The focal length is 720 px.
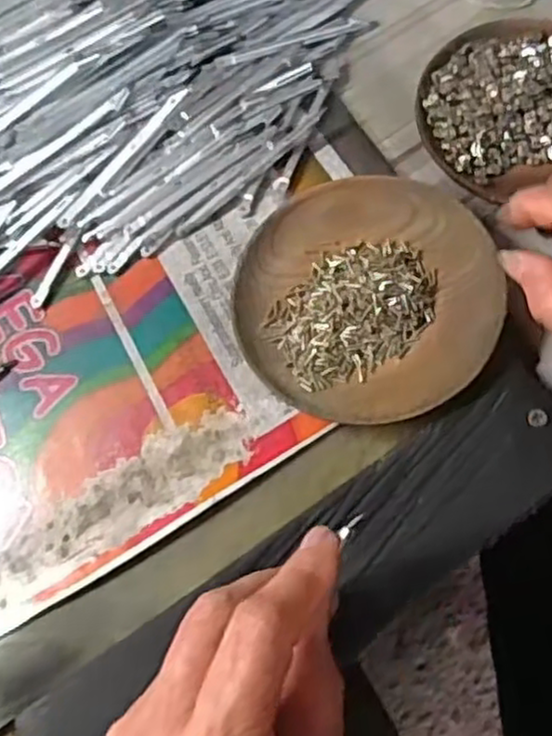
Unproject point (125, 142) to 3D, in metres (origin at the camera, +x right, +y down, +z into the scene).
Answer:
(-0.073, -0.111, 0.355)

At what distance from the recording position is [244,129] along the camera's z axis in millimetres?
356

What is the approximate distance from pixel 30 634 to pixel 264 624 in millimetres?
128

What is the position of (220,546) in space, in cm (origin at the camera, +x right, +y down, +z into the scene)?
(-2.0, 6.7, 29.9)

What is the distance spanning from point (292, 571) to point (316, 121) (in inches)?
9.01

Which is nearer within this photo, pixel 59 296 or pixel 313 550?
pixel 313 550

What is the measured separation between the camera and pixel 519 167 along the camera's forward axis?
1.079ft

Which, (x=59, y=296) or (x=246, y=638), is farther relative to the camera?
(x=59, y=296)

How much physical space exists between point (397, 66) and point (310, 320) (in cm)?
16.5

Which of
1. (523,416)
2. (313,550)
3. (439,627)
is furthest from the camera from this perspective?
(439,627)

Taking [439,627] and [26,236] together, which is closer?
[26,236]

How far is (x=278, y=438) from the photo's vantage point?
12.28 inches

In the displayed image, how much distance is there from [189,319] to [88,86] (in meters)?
0.129

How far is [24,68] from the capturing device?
361mm

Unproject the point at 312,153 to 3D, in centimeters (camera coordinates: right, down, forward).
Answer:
(1.9, -10.9, 35.7)

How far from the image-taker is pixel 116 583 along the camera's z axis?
30.6cm

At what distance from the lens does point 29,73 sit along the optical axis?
1.182 feet

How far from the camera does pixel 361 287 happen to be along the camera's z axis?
0.307m

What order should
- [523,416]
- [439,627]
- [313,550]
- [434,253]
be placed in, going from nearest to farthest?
[313,550] < [523,416] < [434,253] < [439,627]

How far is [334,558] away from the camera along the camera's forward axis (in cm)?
24.0

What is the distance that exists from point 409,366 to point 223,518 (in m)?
0.096

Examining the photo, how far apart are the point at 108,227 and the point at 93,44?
0.095m

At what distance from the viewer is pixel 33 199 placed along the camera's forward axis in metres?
0.357
